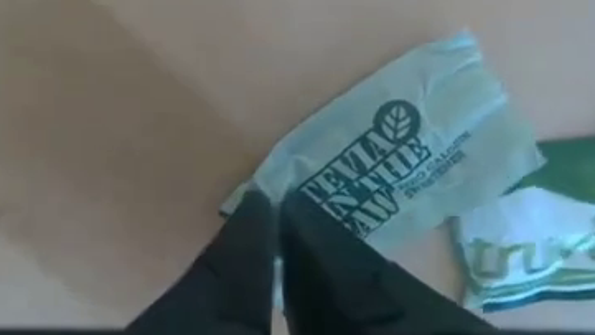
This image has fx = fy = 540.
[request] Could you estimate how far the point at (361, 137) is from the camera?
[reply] 0.101 m.
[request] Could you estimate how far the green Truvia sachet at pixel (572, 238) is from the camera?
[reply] 0.116 m.
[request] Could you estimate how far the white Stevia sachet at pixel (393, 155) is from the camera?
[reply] 0.104 m.
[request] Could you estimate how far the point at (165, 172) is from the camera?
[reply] 0.094 m.
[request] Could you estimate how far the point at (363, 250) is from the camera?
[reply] 0.078 m.
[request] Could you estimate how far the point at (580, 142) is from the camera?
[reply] 0.111 m.
